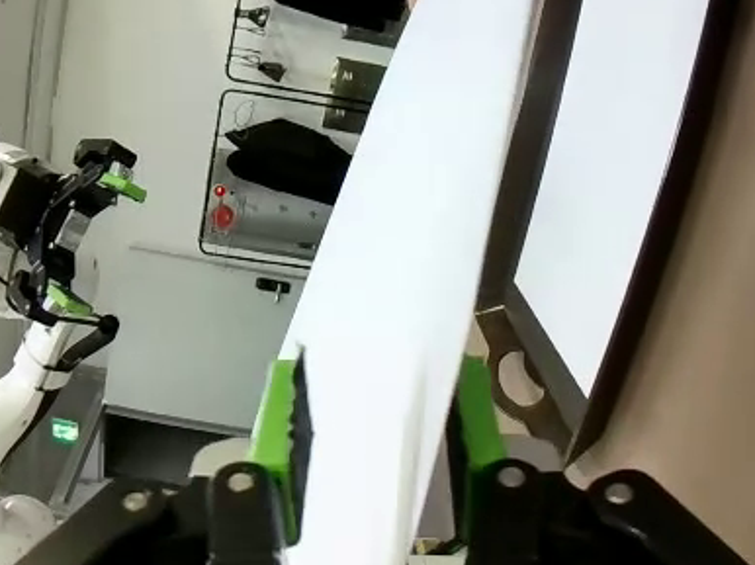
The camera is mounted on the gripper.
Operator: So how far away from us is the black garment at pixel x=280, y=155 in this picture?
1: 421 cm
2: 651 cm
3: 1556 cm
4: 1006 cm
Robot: 1
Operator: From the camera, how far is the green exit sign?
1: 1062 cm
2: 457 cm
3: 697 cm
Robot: 2
